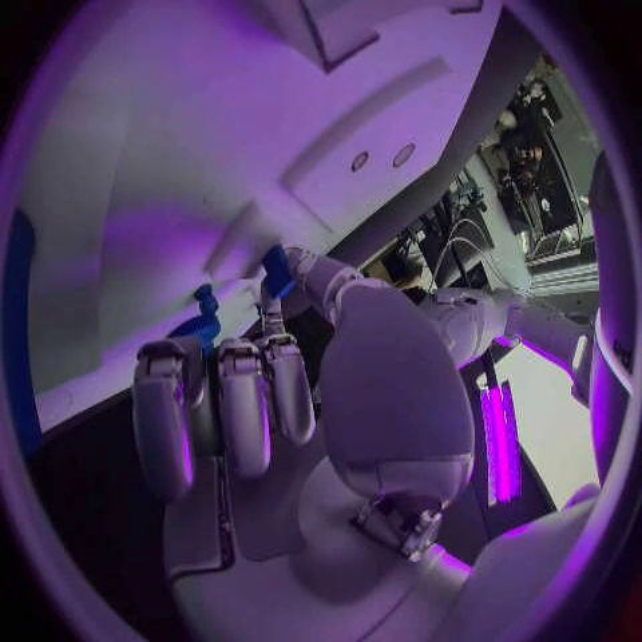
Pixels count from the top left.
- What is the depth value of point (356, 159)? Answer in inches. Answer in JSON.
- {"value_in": 3.6}
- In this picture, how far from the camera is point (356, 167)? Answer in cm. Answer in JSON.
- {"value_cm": 9.8}
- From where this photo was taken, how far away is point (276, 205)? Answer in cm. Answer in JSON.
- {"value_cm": 9.5}
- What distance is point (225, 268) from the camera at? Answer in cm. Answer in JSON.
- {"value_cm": 10.5}
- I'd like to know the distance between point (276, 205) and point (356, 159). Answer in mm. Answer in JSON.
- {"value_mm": 53}
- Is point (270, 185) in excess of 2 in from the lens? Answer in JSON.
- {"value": true}
